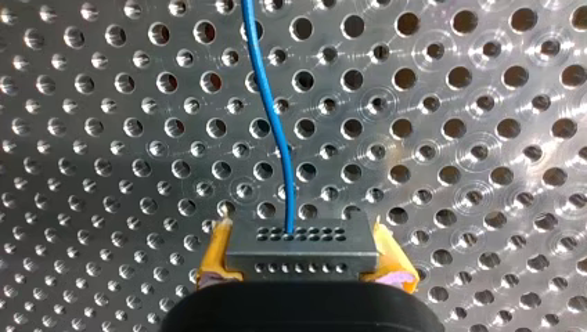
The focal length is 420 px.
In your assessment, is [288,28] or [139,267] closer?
[288,28]

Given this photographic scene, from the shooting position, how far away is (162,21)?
173 mm

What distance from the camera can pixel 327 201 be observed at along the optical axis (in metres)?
0.19

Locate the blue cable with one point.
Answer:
(273,116)

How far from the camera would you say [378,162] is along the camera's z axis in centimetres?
17.9

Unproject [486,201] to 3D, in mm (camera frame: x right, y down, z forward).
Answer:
(81, 10, 177)

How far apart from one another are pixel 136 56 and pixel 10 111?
0.245ft

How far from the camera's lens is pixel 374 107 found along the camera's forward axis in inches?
6.75

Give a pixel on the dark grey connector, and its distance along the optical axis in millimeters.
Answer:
(302, 242), 123 millimeters

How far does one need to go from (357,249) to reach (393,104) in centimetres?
7.4

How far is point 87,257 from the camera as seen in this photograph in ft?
0.75

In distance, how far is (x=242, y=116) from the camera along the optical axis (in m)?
0.18

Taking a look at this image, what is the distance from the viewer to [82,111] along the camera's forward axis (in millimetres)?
195

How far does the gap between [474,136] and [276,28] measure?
90 millimetres

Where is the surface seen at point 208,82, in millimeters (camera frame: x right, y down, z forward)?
(-38, -41, 181)

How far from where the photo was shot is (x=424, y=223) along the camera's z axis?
185 millimetres

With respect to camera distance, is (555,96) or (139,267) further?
(139,267)

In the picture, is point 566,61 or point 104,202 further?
point 104,202

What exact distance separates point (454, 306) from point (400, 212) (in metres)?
0.05
